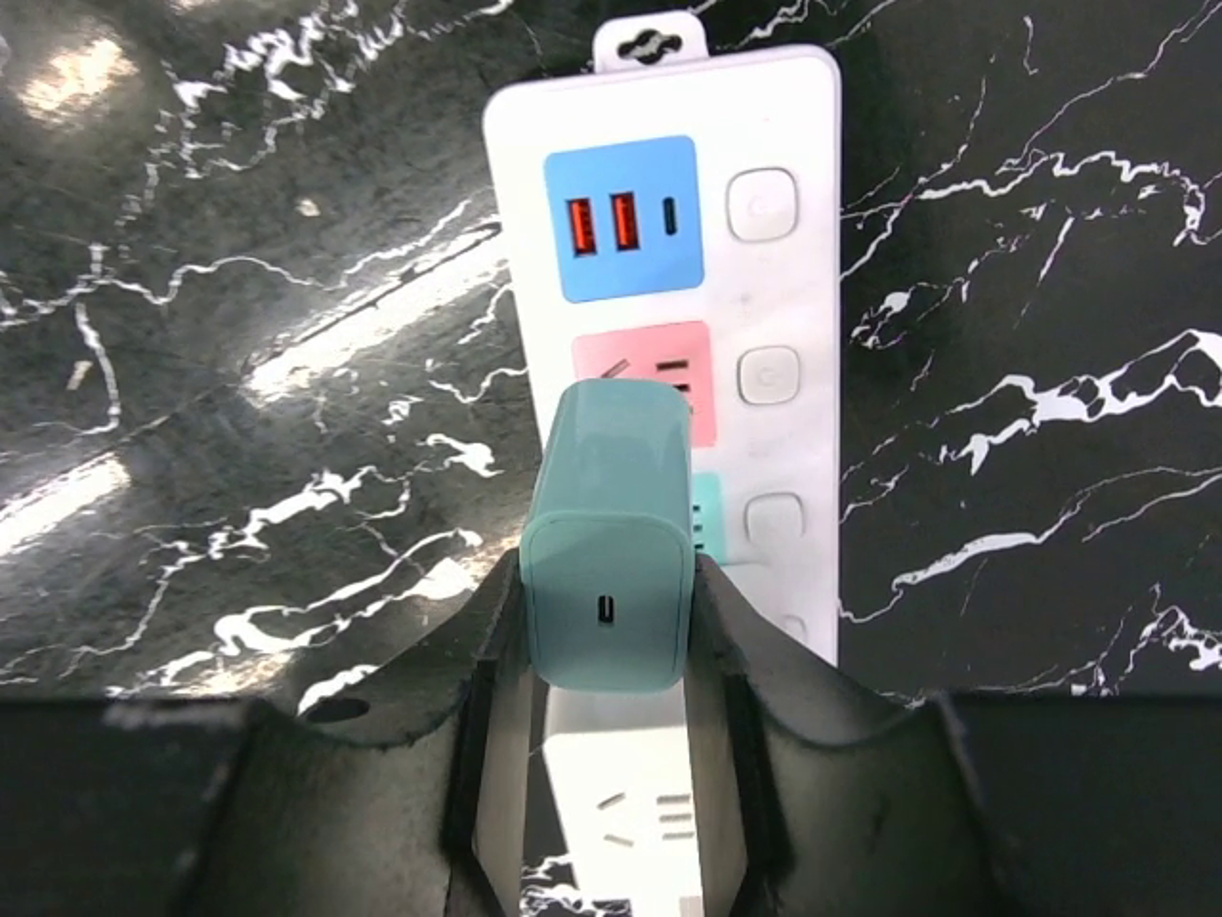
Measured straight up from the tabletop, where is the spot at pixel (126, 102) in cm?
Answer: Approx. 0.0 centimeters.
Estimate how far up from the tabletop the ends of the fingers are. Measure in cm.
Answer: Approx. 8.3 centimeters.
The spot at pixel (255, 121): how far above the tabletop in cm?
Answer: Approx. 0.0 centimeters.
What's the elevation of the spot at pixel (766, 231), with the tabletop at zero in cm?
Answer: Approx. 3.1 centimeters.
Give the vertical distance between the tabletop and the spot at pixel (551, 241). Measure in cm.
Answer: Approx. 2.9 centimeters.
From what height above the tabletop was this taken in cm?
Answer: Approx. 20.8 centimeters.
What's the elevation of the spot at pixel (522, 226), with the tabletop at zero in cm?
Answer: Approx. 2.9 centimeters.
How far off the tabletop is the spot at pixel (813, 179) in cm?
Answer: Approx. 3.1 centimeters.
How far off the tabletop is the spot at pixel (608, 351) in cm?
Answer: Approx. 3.0 centimeters.
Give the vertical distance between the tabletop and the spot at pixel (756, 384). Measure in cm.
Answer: Approx. 3.1 centimeters.
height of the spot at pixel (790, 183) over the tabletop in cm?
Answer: Approx. 3.1 centimeters.
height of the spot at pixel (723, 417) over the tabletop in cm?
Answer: Approx. 3.0 centimeters.
